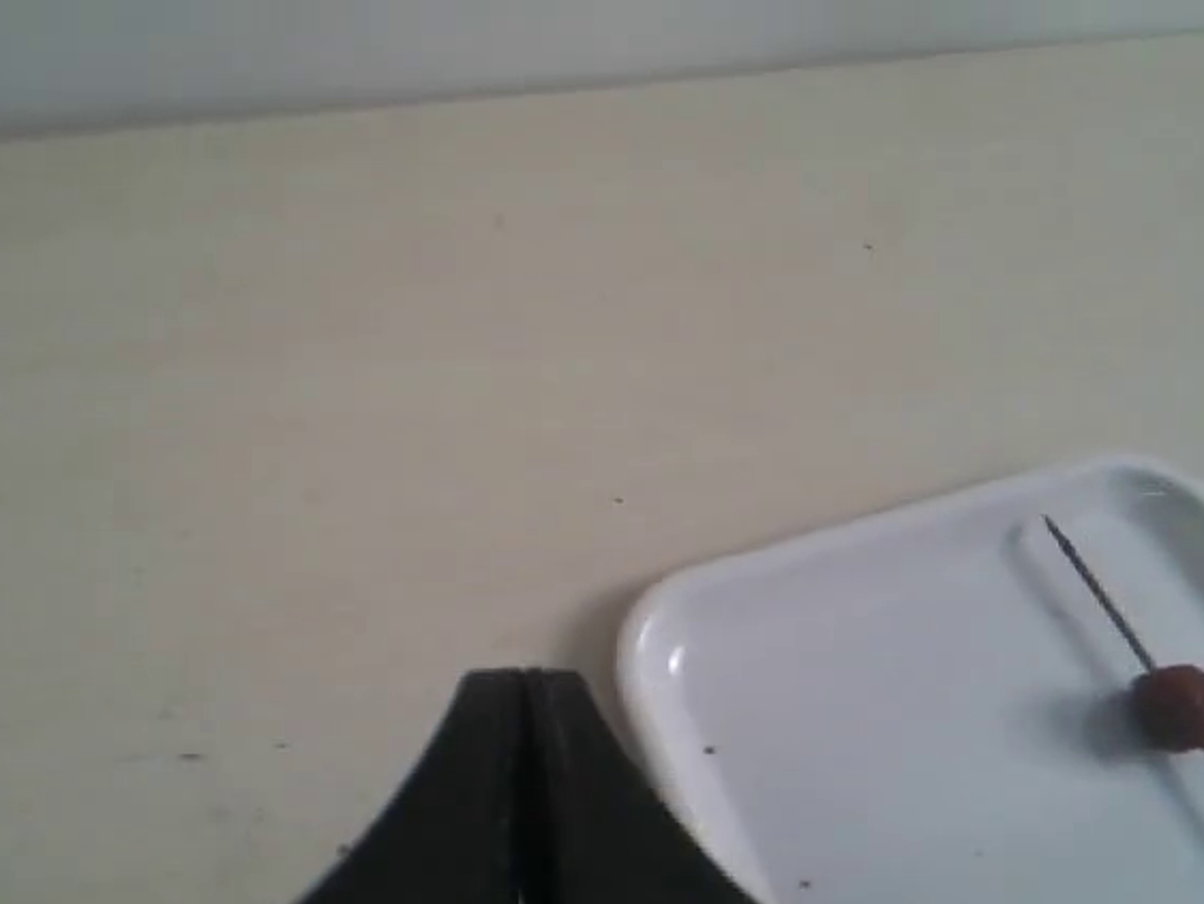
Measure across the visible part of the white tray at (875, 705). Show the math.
Actual span ≈ 13.7 cm
Edges: (641, 743), (1138, 743)
Apparent span = 1138 - 641 = 497 px
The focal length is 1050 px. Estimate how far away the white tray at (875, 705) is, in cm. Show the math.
Distance = focal length · actual span / apparent span = 1050 · 13.7 / 497 = 28.9 cm
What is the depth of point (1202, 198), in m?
0.413
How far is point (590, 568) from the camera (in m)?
0.308
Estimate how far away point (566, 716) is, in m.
0.102
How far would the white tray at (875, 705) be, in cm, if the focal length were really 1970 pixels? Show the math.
Distance = focal length · actual span / apparent span = 1970 · 13.7 / 497 = 54.3 cm
